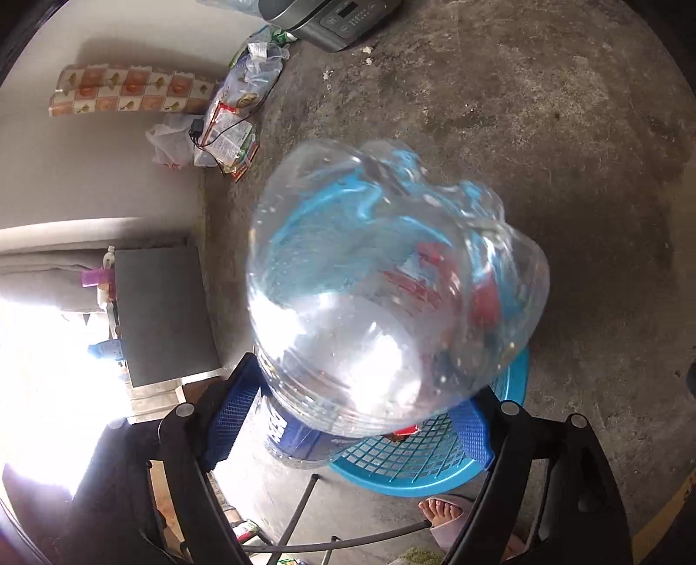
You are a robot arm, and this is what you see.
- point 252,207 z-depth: 68 cm
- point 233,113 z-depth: 62 cm
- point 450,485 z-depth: 13 cm
